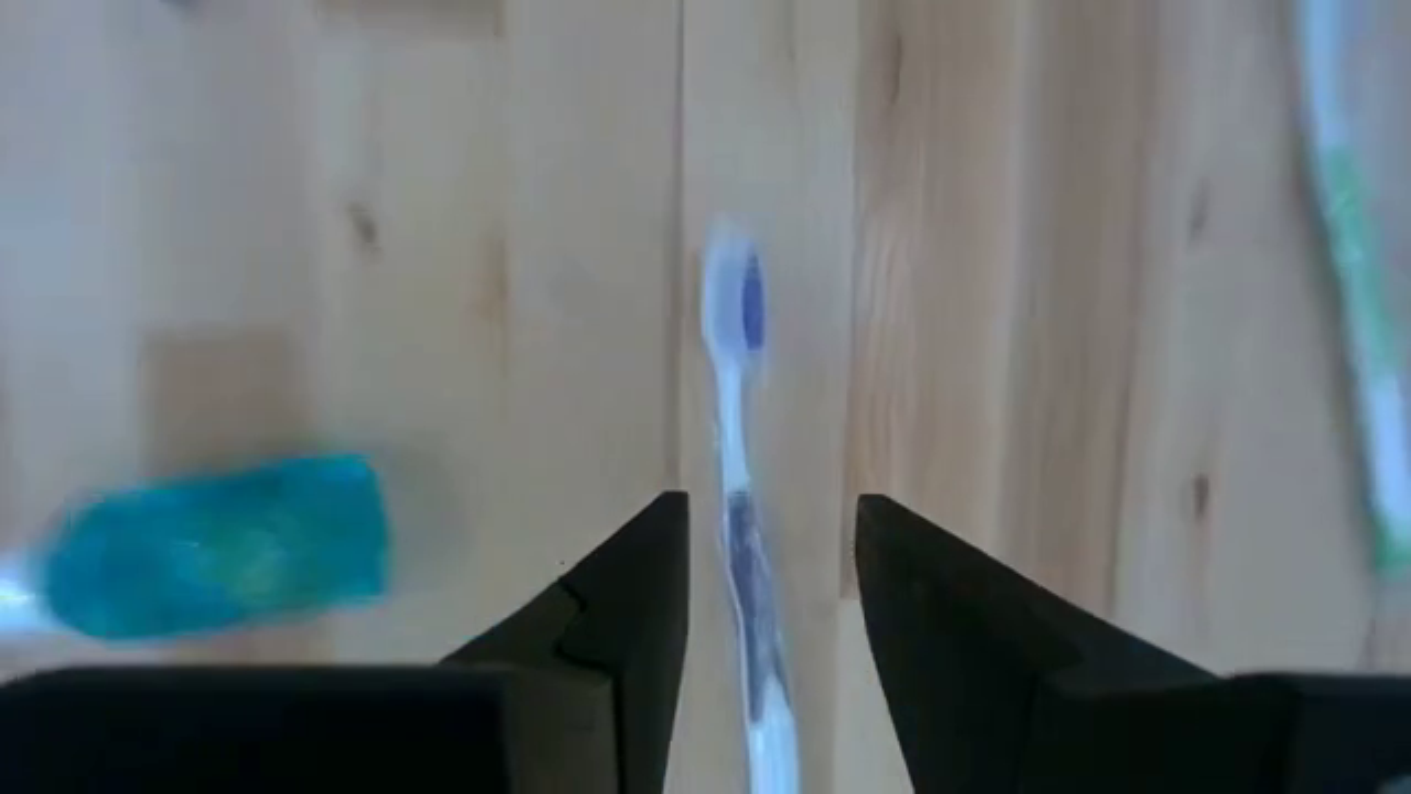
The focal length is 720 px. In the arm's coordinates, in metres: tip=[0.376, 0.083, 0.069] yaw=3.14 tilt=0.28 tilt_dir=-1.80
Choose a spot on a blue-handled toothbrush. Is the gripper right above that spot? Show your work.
Blue-handled toothbrush: at (741, 477)
Going straight down, the gripper lands at: (727, 445)
Gap right in the image ≈ 0.004 m
Gap up in the image ≈ -0.009 m
Image right, in the arm's axes = (cos(yaw), sin(yaw)) = (cos(3.14), sin(3.14)) = (-1.000, 0.002)
Image up, in the arm's axes = (-sin(yaw), cos(yaw)) = (-0.002, -1.000)
Move = gap right × image right + gap up × image up = 0.004 × (-1.000, 0.002) + (-0.009) × (-0.002, -1.000) = (-0.004, 0.009) m
New position = tip + move = (0.376, 0.083) + (-0.004, 0.009) = (0.372, 0.092) m
Distance to move = √((-0.004)² + 0.009²) = 0.010 m
Lined up (within 0.02 m)? 0.010 < 0.02, so yes
